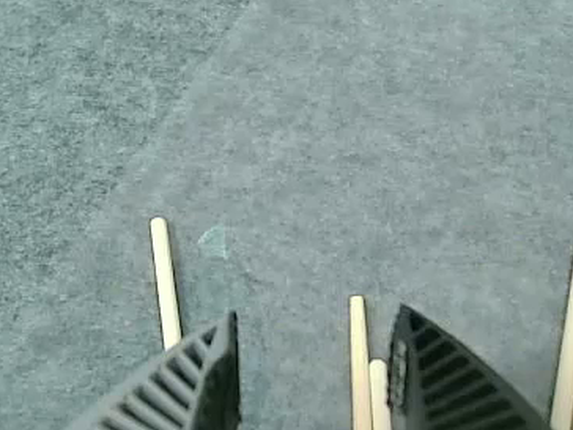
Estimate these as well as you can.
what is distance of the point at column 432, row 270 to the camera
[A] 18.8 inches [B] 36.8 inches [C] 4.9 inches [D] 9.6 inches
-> [D]
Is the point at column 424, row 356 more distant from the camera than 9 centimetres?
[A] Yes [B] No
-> [A]
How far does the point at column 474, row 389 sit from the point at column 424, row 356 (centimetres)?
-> 1.2 centimetres
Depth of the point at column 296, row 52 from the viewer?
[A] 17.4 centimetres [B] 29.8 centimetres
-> [B]
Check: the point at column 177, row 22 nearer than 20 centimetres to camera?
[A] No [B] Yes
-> [A]
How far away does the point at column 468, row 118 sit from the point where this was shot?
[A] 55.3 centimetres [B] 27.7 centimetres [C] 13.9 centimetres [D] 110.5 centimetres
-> [B]
